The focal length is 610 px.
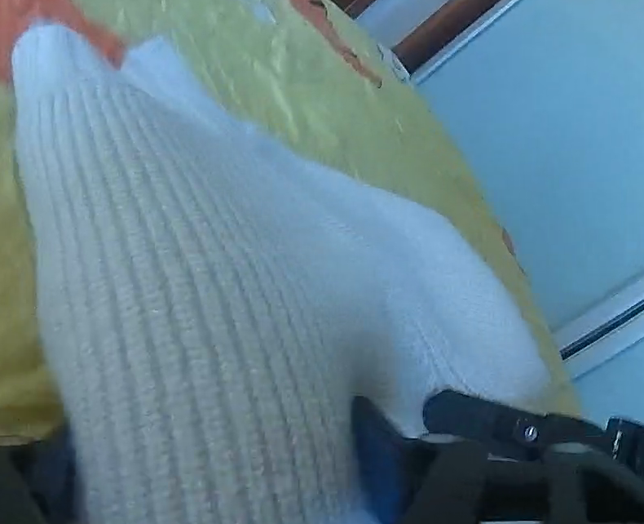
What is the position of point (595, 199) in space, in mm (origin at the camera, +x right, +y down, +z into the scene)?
(532, -118, 1099)

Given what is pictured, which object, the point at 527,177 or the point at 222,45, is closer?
the point at 222,45

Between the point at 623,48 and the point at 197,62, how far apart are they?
1122mm

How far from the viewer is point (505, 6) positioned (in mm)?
1364

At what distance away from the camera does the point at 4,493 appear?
2.93 inches

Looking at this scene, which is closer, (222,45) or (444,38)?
(222,45)

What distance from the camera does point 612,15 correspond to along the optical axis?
3.800ft

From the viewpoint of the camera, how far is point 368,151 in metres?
0.453

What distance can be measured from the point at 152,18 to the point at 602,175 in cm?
101.5

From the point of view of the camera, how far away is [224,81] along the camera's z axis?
1.098 ft

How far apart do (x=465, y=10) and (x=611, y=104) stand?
46.3 cm

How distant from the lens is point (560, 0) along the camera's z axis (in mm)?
1263

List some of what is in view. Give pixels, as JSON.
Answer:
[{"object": "white ribbed knitted sweater", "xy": [201, 250]}]

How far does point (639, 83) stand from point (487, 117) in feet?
1.215

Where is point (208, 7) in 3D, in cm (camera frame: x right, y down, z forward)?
(-7.2, -17.0, 38.1)

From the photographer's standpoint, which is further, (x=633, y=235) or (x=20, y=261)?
(x=633, y=235)

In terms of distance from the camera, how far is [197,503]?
0.109m

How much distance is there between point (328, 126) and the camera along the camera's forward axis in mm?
421
